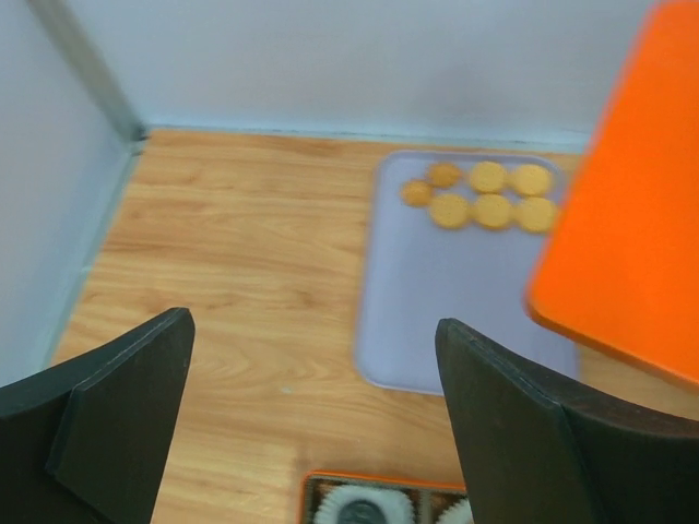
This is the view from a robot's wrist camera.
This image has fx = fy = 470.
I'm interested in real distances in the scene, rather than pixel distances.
What is the direct line distance between the spot at (602,480) and the spot at (298,286)? It's about 49.7 cm.
For this image, determine the depth of the spot at (555,464). 7.8 cm, roughly.
Tell me the distance between the camera and the spot at (602,480). The spot at (602,480) sits about 6.5 cm away.
depth of the spot at (580,112) It's roughly 58.4 cm from the lens.
